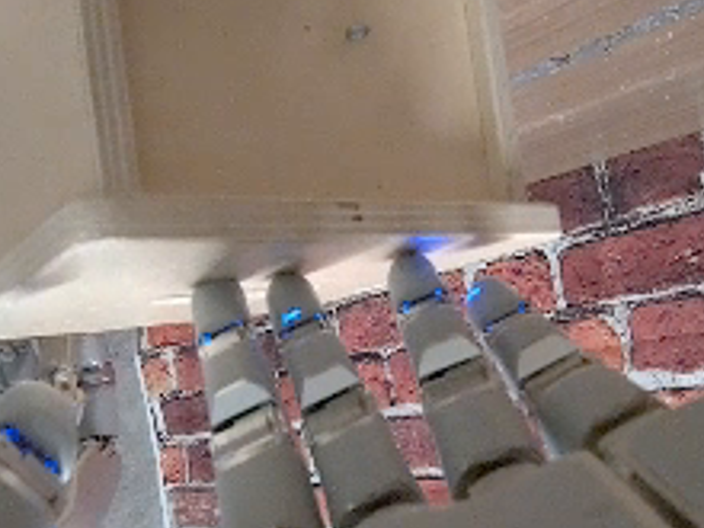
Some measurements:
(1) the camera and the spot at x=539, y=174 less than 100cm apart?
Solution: yes
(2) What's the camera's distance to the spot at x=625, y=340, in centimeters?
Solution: 64.8
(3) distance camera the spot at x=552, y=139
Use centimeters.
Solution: 55.7
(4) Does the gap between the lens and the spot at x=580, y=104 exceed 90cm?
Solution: no
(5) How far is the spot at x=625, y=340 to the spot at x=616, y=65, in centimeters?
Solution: 29.6
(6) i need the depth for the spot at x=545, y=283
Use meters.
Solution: 0.703
